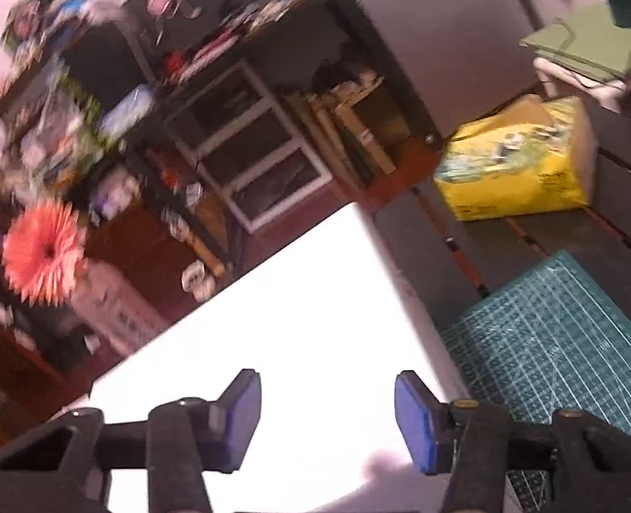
Q: Could you check if the green cutting mat at column 579, row 368 is closer to the camera than 0.1 m? Write 1 for yes and 0 for no.
A: 0
Q: Check whether the distance from the camera to the yellow package at column 519, row 161 is below 0.16 m. Write 1 for yes and 0 for no.
A: 0
Q: So which is further, point column 359, row 134 or the flower at column 47, row 260?
A: Point column 359, row 134
Q: depth from camera for point column 17, row 101
Answer in m.
A: ~1.900 m
Q: Tell me the distance from the camera to point column 585, row 344. Answer in m.
A: ~0.278 m
Q: Any idea how far point column 585, row 344 is from the flower at column 47, row 260 in m?
A: ~0.466 m
